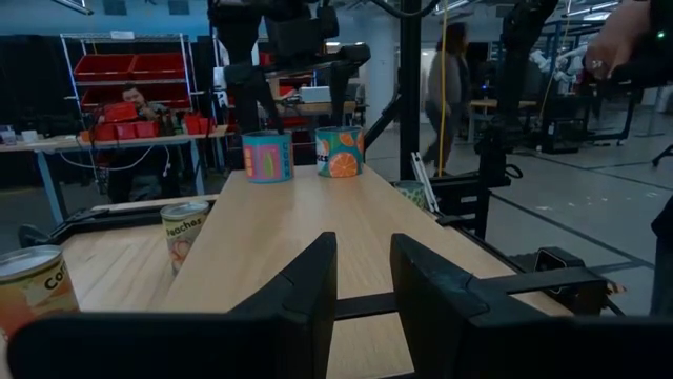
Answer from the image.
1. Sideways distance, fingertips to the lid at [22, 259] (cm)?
Left 35.4 centimetres.
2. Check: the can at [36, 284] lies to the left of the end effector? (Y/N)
Y.
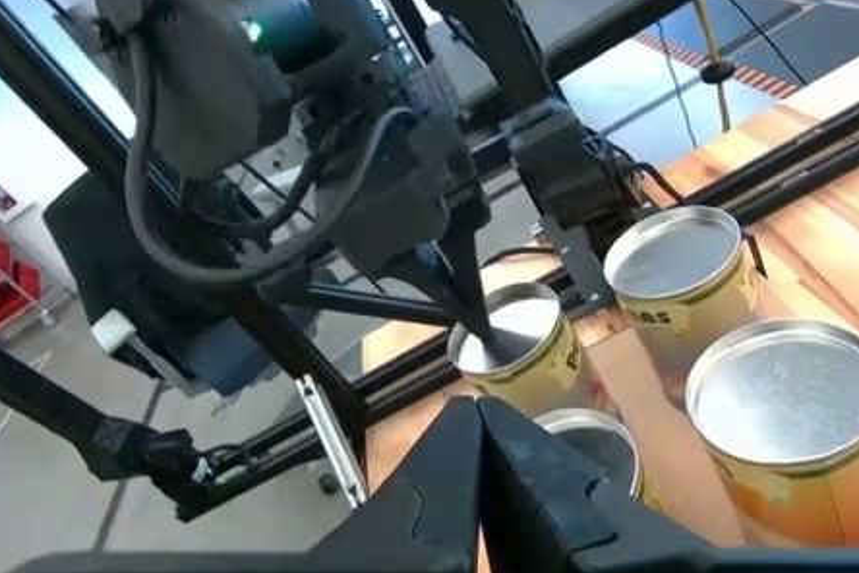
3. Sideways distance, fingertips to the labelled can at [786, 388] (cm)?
Right 12.6 centimetres.
